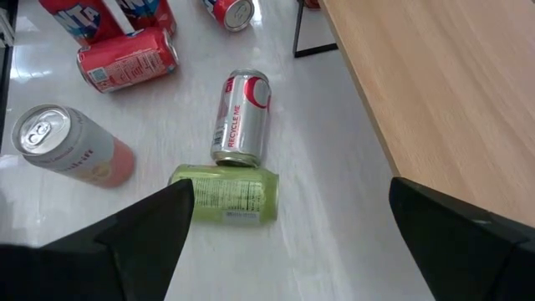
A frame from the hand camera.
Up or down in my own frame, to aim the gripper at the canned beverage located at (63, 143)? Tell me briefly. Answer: Move the gripper down.
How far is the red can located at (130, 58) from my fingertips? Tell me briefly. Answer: Distance is 0.341 m.
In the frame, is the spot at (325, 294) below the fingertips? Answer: Yep.
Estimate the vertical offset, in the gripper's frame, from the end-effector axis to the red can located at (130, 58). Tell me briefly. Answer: Move the gripper 0.044 m up.
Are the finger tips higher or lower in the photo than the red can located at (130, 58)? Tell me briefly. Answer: In the photo, the finger tips appear lower than the red can located at (130, 58).
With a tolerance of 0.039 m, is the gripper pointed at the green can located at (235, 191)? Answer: Nope.
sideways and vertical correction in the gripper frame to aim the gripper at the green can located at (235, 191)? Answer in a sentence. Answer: It's 0.044 m to the left and 0.086 m down in the gripper's frame.
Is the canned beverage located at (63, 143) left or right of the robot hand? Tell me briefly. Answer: Should be left.
